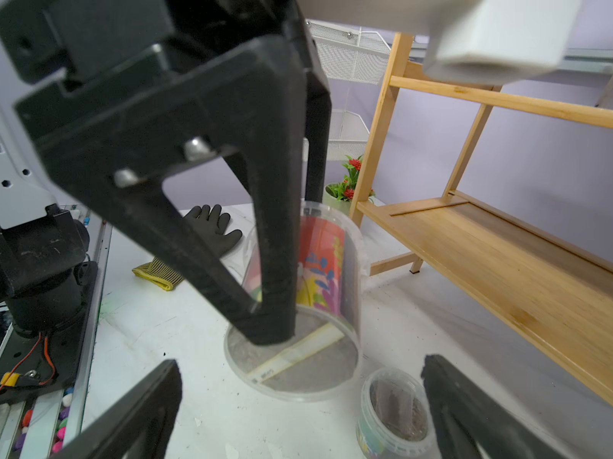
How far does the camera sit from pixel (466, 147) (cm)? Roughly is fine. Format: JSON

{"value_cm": 42}

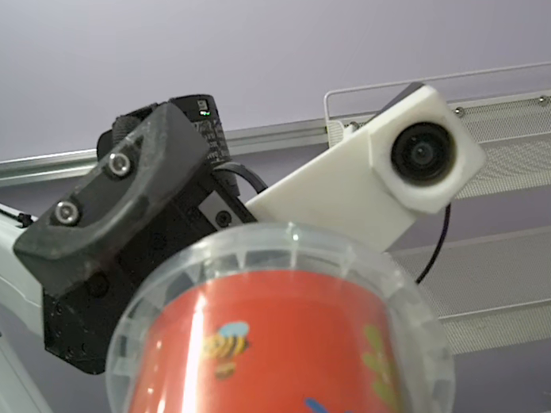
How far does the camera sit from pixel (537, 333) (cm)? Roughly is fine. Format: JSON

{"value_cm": 61}

